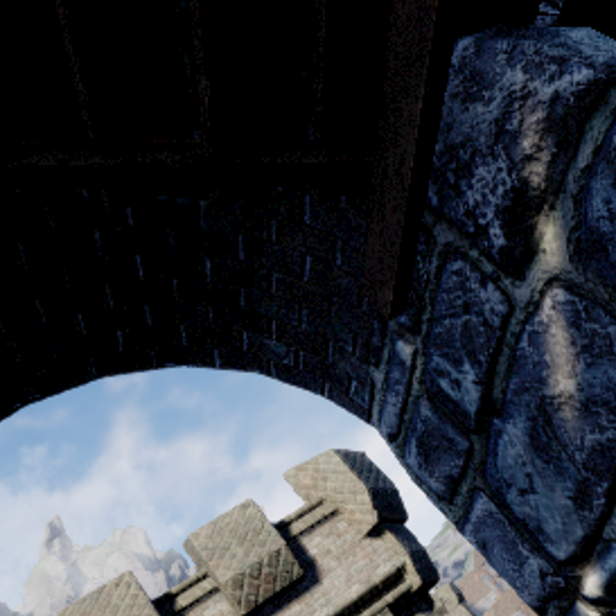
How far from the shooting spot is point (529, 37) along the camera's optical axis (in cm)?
230

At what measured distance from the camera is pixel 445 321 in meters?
2.95

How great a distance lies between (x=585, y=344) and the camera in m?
2.33

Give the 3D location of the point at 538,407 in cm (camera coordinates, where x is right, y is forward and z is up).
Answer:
(89, 266, -39)

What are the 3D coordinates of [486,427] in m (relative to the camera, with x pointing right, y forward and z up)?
(0.77, 2.99, -0.52)

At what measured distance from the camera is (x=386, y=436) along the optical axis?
381cm

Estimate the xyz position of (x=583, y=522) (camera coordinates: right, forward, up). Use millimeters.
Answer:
(1095, 2683, -851)

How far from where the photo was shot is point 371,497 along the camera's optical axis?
13601 mm

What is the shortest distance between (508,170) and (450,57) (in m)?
0.39

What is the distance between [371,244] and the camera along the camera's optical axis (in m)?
2.88

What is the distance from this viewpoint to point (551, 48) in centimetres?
217

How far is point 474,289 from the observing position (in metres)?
2.71

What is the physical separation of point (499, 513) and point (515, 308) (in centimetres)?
113

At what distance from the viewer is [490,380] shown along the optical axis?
2842 mm
